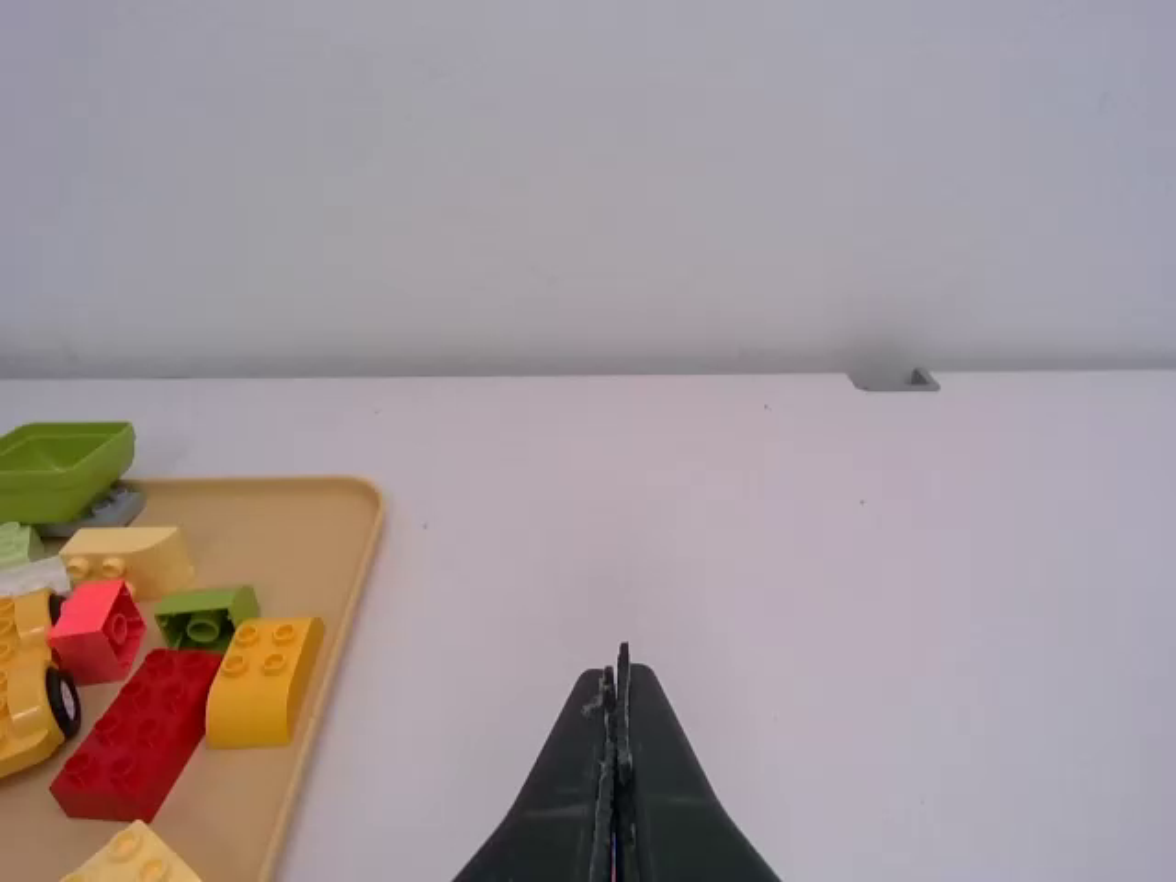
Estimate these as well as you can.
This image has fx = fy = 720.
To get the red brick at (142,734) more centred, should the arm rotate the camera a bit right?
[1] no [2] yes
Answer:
[1] no
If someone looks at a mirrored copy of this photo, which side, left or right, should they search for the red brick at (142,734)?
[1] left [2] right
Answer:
[2] right
